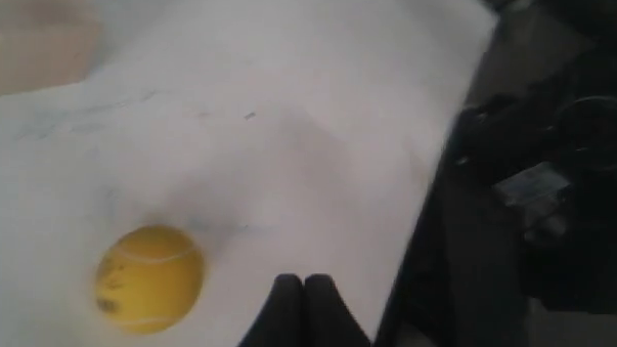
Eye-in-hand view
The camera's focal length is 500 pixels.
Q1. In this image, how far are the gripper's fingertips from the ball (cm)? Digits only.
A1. 16.9

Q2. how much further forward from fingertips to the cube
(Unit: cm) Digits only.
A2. 19.7

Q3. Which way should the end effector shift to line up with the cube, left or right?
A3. left

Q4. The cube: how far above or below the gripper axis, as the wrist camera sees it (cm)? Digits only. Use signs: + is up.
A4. 4.5

